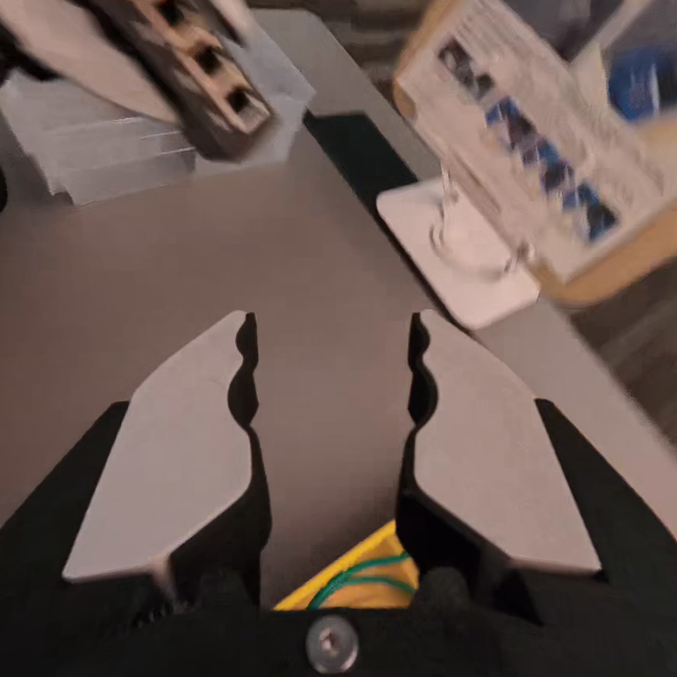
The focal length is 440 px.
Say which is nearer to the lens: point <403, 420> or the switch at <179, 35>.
The nearer one is the switch at <179, 35>.
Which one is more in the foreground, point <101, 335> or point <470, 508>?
The closer one is point <470, 508>.
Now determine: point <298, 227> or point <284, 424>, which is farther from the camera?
I'd go with point <298, 227>.
